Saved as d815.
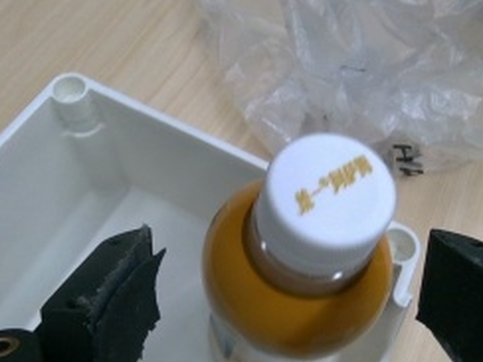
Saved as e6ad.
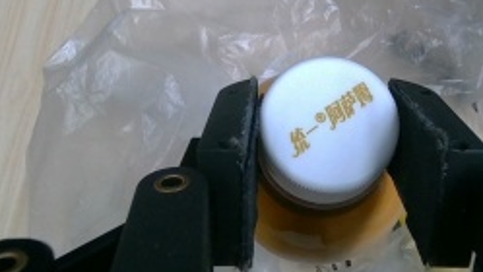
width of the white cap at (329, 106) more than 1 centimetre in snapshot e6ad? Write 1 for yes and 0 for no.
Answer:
1
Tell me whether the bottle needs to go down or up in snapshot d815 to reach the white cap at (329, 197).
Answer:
Up.
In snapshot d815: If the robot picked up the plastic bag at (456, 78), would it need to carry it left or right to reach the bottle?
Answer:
Left.
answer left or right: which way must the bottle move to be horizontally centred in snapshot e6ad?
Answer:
Left.
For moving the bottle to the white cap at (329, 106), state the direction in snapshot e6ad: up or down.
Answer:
Up.
